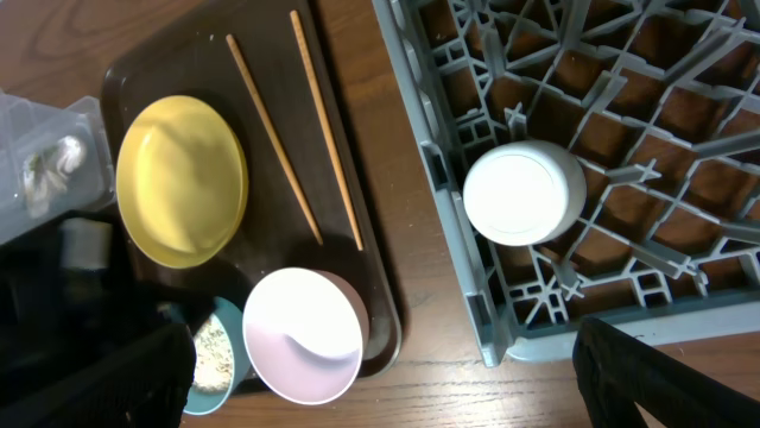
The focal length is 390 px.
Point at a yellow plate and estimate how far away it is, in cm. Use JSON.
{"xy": [181, 168], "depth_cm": 43.2}
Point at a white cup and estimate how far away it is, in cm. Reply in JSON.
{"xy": [524, 196], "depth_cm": 21.0}
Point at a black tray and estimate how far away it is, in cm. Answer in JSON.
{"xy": [181, 63], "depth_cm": 42.8}
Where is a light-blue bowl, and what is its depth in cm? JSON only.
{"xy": [204, 403], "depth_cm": 39.1}
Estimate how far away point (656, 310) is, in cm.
26.1
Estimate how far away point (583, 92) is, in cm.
28.5
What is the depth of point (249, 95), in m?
0.40
